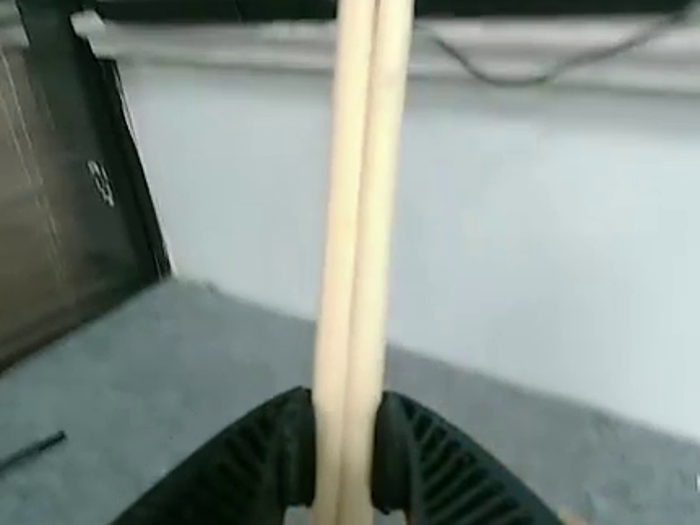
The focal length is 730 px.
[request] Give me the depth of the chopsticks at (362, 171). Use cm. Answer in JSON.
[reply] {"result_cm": 12.7}
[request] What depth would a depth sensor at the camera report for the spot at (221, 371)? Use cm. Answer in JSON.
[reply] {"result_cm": 59.6}
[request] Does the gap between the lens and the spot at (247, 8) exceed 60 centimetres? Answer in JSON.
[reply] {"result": false}
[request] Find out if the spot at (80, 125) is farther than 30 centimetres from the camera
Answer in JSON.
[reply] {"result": true}
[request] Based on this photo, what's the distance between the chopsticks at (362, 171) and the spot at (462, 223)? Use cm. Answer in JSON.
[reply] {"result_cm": 38.4}
